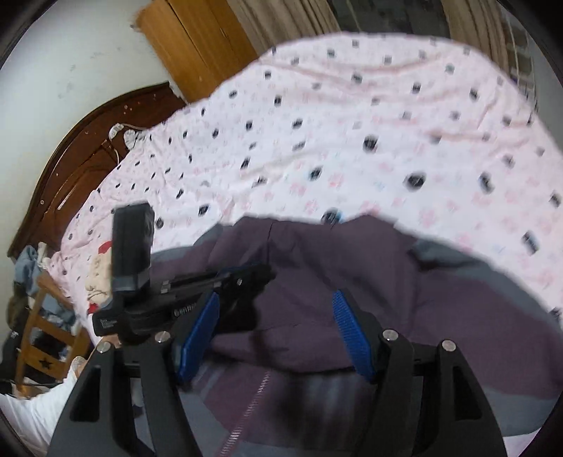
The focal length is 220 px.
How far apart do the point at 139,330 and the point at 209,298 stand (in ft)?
0.244

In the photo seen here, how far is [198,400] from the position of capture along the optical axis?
17.4 cm

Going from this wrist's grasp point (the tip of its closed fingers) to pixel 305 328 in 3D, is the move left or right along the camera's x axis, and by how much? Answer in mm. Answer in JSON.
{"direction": "right", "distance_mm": 28}

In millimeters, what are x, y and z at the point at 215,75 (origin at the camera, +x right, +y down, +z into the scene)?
(-432, -1183, 1221)

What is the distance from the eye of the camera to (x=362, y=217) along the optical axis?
0.200 m

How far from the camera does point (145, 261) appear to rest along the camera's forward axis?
150mm

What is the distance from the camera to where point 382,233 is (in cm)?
17.9

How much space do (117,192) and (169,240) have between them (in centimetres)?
67.8

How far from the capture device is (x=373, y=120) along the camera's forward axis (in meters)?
0.395

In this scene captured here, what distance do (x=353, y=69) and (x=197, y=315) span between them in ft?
2.307

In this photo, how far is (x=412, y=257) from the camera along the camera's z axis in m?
0.182

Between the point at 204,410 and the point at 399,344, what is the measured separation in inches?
8.29

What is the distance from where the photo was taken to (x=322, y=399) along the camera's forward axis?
150mm

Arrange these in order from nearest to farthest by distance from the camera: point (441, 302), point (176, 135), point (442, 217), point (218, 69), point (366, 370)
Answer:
point (366, 370) → point (441, 302) → point (442, 217) → point (176, 135) → point (218, 69)

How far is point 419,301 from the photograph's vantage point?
165 millimetres

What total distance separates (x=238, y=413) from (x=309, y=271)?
0.165 metres

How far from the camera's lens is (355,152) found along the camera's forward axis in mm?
347

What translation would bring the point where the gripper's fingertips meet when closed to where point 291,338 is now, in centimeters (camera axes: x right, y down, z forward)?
(1.5, 5.6, 5.5)

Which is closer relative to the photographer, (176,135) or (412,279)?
(412,279)

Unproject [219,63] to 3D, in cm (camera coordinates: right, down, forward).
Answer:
(-42.1, -130.7, 120.9)

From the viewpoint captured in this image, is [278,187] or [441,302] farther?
[278,187]

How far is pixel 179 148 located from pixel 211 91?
0.927 meters

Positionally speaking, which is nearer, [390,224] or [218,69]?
[390,224]

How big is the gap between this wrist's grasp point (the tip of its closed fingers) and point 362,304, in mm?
95

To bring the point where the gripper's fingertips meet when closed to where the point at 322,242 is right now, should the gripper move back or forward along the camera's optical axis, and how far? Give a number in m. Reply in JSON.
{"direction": "forward", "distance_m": 0.072}

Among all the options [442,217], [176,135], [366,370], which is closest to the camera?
[366,370]

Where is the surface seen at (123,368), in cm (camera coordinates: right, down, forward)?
(-6.2, 5.4, 6.1)
